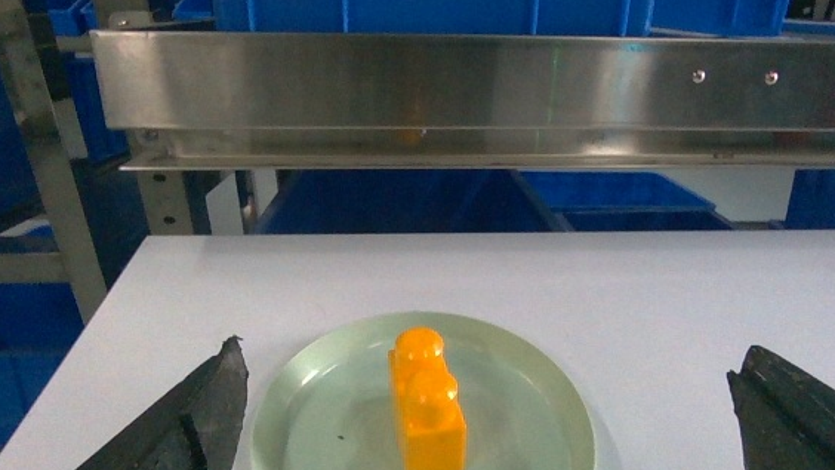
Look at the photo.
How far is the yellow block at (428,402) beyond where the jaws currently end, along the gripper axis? 13.0 centimeters
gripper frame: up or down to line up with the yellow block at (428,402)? down
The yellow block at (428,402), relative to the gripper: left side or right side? left
